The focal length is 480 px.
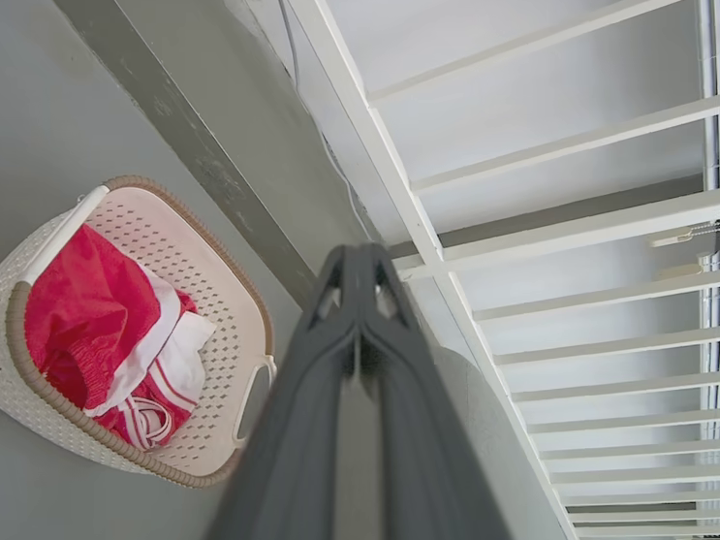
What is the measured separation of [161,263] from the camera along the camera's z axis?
0.56 metres

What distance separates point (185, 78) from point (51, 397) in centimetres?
47.0

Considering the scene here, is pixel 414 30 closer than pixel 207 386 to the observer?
No

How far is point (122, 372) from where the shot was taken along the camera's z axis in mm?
503

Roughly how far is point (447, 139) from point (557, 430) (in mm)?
934

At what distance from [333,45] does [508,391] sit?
3.414 ft

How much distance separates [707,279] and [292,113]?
0.90 metres

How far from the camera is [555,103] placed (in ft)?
3.22

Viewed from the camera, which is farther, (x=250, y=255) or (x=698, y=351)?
(x=698, y=351)

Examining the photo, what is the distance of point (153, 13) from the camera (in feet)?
1.99

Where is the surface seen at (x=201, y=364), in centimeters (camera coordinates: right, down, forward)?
(-20.1, 11.9, 60.5)

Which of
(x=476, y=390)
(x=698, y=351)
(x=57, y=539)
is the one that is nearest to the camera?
(x=57, y=539)

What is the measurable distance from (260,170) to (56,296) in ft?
1.38

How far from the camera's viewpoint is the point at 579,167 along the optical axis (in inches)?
42.59

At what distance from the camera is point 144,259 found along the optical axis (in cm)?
55.6

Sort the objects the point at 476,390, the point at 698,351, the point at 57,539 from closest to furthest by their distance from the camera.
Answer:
the point at 57,539, the point at 476,390, the point at 698,351

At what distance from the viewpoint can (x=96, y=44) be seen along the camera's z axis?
0.58 metres

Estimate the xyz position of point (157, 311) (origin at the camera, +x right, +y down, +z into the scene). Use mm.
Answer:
(-218, 45, 507)

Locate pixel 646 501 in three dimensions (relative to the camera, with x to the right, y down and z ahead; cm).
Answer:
(90.3, 72.9, 155.5)

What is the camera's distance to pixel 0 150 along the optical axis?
46.6cm

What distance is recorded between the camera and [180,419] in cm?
55.6

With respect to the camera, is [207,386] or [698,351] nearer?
[207,386]

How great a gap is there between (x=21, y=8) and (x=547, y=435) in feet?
5.14
